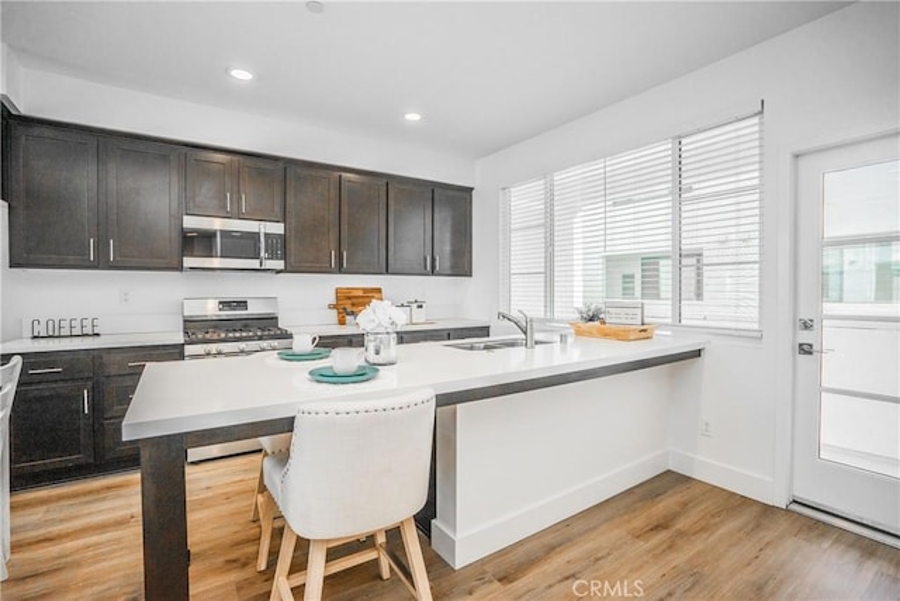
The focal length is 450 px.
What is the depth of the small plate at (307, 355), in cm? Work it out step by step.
Opposite edges: (278, 356), (330, 353)
True span ≈ 25.7 cm
Span in pixels = √((330 - 278)² + (356 - 353)²) = 52 px
Distance from the camera = focal length × true span / span in pixels = 450 × 25.7 / 52 = 222.4 cm
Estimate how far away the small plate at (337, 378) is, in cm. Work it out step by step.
Opposite edges: (308, 375), (378, 373)
True span ≈ 26.6 cm
Span in pixels = √((378 - 308)² + (375 - 373)²) = 70 px
Distance from the camera = focal length × true span / span in pixels = 450 × 26.6 / 70 = 171.0 cm
